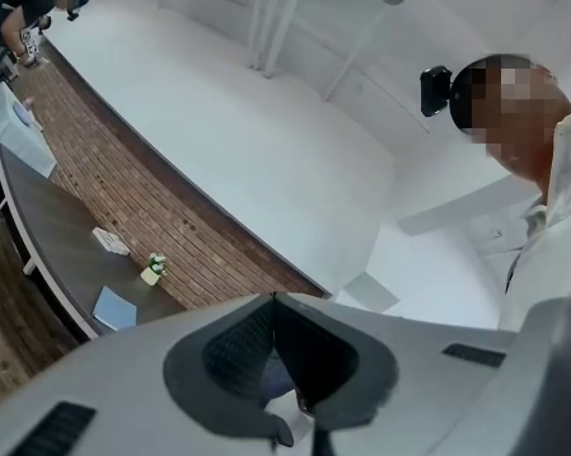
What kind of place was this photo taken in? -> It was taken indoors, in a room with white upper walls and brickwork lower down.
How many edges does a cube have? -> A cube has 12 edges.
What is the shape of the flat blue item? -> Flat and rectangular
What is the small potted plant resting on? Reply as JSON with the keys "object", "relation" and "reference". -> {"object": "small potted plant", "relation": "on", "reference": "dark tabletop"}
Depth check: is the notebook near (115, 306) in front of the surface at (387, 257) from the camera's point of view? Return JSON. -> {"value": true}
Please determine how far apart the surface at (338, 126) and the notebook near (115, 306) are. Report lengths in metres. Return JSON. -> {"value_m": 2.2}
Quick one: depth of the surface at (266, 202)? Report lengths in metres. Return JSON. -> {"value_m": 1.3}
